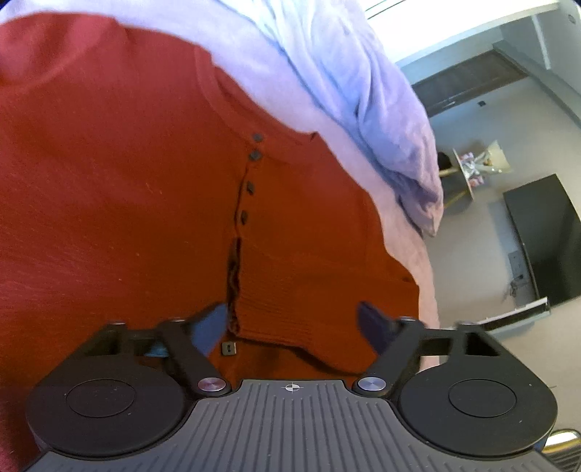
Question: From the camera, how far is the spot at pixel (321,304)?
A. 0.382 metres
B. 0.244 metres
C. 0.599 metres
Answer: B

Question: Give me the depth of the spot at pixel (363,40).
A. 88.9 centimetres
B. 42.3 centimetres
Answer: B

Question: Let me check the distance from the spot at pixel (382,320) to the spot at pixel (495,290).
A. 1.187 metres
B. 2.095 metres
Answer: B

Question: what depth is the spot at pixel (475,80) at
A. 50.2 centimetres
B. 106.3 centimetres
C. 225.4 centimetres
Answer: C

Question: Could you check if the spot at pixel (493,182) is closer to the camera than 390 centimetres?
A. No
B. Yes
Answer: B

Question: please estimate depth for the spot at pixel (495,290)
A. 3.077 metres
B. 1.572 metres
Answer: B

